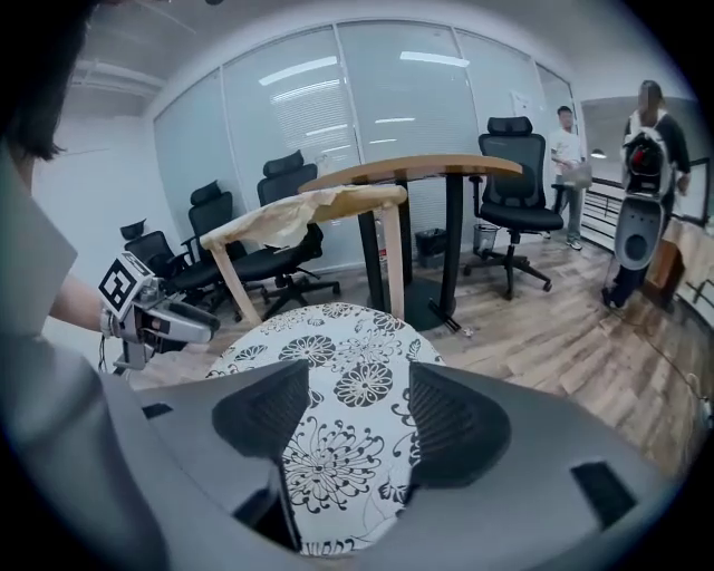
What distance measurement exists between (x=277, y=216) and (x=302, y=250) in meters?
0.59

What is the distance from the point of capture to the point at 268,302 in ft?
4.23

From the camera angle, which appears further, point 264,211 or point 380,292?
point 380,292

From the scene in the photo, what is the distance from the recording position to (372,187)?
0.803ft

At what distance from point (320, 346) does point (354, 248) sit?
1.33m

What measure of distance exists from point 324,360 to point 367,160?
1.45 meters

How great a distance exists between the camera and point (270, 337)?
1.028 ft

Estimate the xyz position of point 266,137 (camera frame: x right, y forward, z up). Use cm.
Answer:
(-77.0, 103.9, 121.1)

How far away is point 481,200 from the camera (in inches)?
50.65

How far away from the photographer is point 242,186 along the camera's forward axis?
4.021ft

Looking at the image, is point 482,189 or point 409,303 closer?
point 409,303

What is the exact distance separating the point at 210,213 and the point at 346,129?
4.560ft

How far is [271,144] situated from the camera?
1073 millimetres

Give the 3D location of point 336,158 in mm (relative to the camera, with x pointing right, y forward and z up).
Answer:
(-176, 1167, 992)

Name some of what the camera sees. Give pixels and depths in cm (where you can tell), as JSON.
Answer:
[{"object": "glass partition wall", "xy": [300, 100]}, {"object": "round wooden table", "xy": [413, 167], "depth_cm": 31.8}]

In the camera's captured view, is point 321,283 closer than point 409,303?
No

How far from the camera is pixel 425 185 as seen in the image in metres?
1.26

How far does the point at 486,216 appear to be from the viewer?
81.1 centimetres
